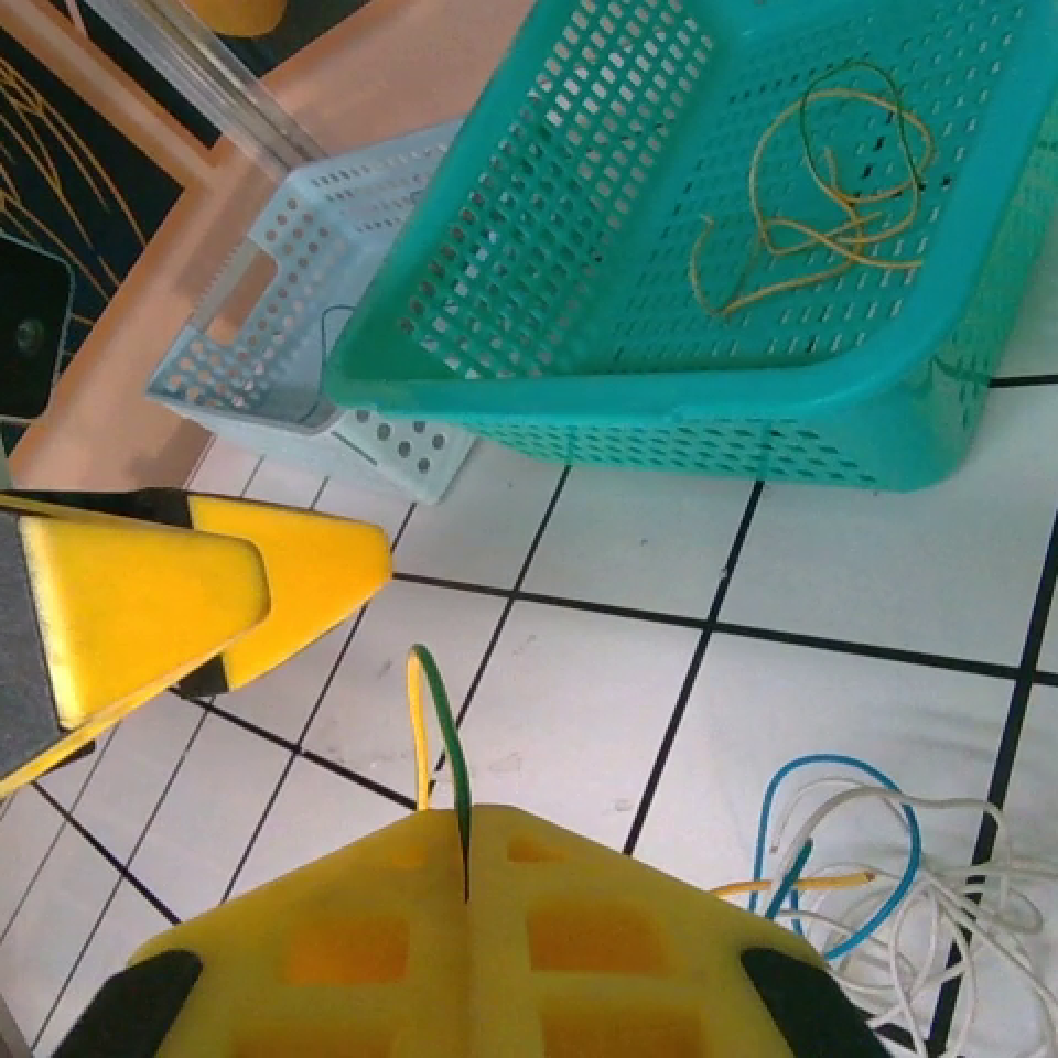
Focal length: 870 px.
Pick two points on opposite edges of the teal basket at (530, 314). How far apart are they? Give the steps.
Physical size ≈ 24.2 cm
Opposite edges: (426, 195), (1037, 247)
Size in pixels = √((1037 − 426)² + (247 − 195)²) = 613 px
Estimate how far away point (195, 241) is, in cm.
78.1
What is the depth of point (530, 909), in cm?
6.9
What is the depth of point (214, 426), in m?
0.591
